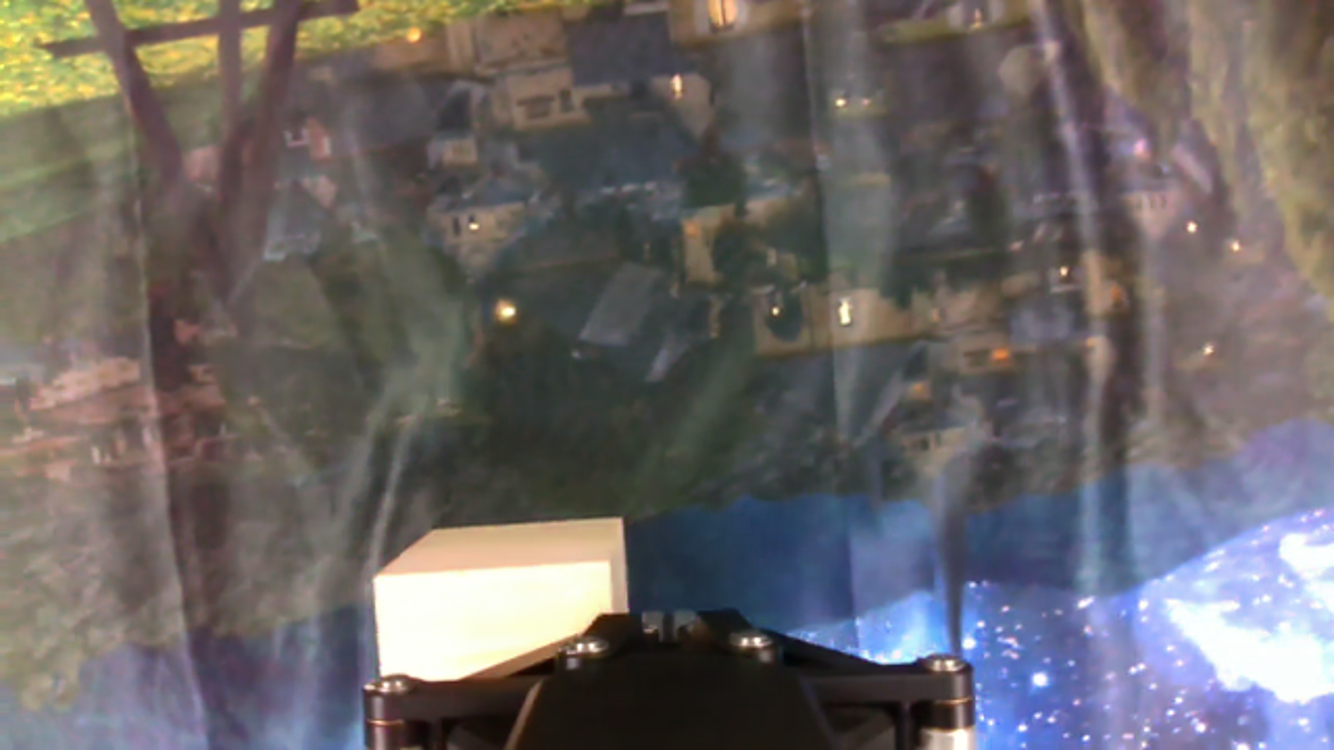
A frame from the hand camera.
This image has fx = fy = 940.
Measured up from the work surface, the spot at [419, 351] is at 0 centimeters.
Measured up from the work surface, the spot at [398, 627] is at 6 centimeters.
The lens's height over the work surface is 29 centimeters.
